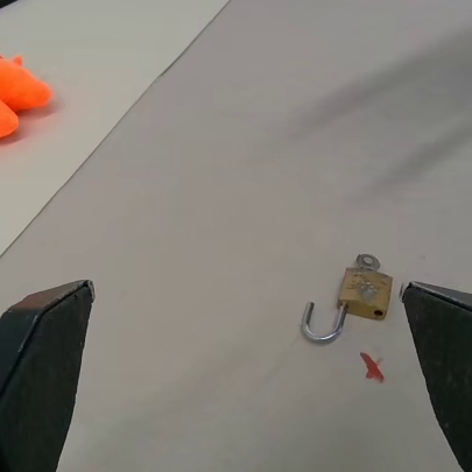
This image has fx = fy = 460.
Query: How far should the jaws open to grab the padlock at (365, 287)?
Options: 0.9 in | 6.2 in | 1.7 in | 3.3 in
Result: 0.9 in
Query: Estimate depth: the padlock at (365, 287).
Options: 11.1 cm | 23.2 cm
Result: 23.2 cm
